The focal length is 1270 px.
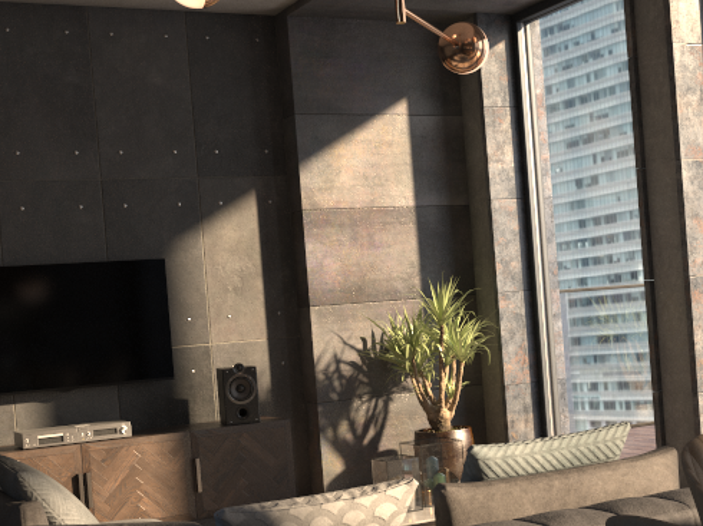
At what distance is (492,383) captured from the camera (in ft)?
27.1

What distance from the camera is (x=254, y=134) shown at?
317 inches

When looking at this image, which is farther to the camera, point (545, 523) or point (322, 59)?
point (322, 59)

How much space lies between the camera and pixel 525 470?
340 centimetres

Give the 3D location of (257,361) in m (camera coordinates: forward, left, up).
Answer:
(7.96, 0.58, -0.62)

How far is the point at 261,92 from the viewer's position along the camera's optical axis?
8.09m

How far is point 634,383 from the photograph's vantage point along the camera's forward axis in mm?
7307

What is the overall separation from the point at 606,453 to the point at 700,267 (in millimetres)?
3131

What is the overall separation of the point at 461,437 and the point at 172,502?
1.77m

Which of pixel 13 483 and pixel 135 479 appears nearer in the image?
pixel 13 483

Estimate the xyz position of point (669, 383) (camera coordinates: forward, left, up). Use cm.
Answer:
(660, -169, -64)

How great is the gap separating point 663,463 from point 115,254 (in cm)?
474

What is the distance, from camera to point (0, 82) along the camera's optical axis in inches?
293

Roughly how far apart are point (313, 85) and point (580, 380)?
2.49m

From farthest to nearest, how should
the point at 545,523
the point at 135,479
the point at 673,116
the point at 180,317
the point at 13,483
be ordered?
the point at 180,317
the point at 135,479
the point at 673,116
the point at 13,483
the point at 545,523

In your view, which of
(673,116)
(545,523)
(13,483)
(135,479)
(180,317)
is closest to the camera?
(545,523)

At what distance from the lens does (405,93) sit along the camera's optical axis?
8295 mm

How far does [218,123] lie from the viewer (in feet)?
26.1

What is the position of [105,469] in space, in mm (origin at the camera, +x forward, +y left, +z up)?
(7010, 1329, -1127)

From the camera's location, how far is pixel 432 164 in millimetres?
8341

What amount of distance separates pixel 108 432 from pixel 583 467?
4.15 metres

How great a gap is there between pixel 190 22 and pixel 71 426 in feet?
8.39

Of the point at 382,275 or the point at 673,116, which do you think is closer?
the point at 673,116
